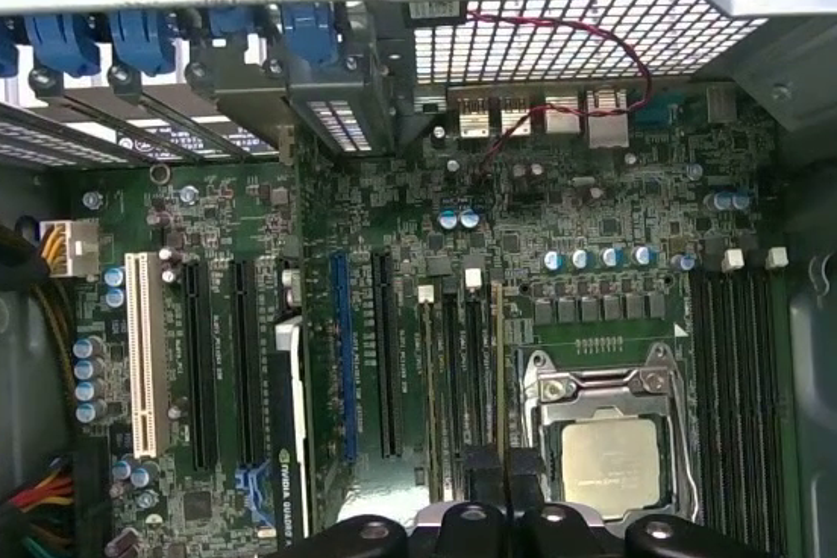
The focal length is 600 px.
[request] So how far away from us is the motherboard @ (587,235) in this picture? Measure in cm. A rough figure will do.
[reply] about 27 cm
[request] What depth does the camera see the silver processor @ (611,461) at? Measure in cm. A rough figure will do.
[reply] about 26 cm
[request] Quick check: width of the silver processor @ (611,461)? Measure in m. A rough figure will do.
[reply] about 0.04 m
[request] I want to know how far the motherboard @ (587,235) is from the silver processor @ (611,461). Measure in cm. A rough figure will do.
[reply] about 10 cm
